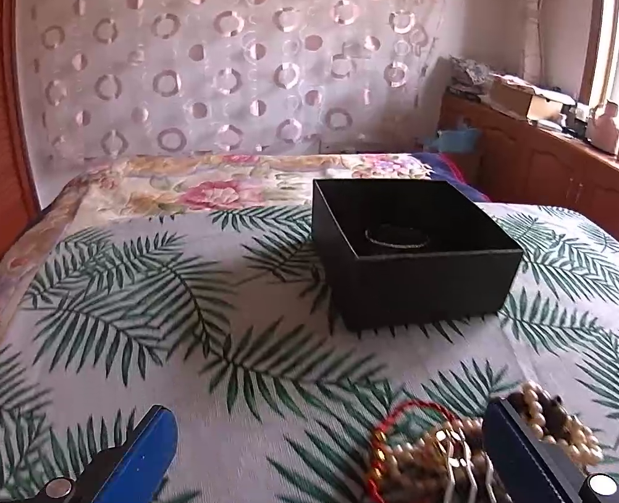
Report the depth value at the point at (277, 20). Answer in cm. about 174.1 centimeters
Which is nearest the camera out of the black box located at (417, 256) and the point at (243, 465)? the point at (243, 465)
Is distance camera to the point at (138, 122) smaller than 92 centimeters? no
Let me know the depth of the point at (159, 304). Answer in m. about 0.263 meters
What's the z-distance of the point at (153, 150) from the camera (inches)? about 76.8 inches
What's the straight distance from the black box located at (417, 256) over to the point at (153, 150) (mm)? about 2050 millimeters
